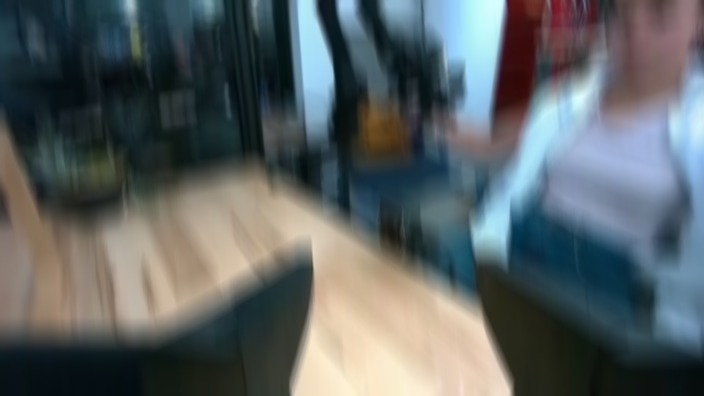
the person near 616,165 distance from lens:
71 cm
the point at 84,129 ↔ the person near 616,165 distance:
93 cm
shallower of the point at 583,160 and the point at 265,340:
the point at 265,340
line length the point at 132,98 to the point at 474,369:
52 cm
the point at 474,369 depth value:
28 cm
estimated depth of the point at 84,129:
48 cm
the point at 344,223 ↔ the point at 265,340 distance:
43 cm
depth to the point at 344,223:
50 cm
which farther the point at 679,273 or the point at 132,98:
the point at 679,273
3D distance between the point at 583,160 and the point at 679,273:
29 cm
